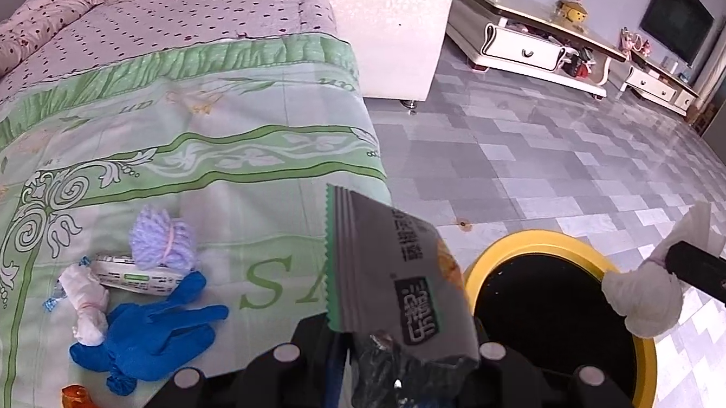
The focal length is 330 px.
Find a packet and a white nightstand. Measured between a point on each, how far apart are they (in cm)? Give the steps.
Packet: pixel (393, 280), depth ~ 8.6 cm
White nightstand: pixel (390, 8), depth ~ 102.3 cm
Difference across the image ~ 72.1 cm
Depth difference = 102.3 - 8.6 = 93.7 cm
Total distance = sqrt(difference across the image**2 + depth difference**2) = sqrt(72.1**2 + 93.7**2) = 118.2 cm
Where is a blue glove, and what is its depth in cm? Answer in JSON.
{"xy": [149, 341], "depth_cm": 19.6}
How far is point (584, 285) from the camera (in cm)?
35.9
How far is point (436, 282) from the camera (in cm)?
8.8
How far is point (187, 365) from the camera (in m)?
0.21
